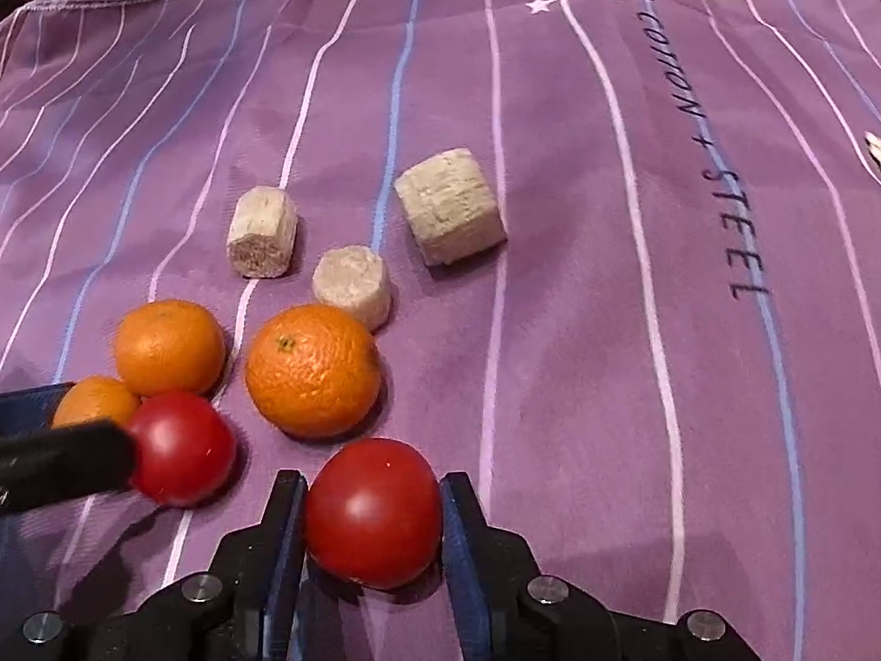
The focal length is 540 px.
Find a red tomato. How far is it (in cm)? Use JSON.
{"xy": [373, 515], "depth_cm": 10.4}
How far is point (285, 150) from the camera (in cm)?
21.7
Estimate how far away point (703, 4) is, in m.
0.209
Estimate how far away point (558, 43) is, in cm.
20.6
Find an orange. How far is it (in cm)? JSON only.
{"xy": [314, 377], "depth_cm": 13.0}
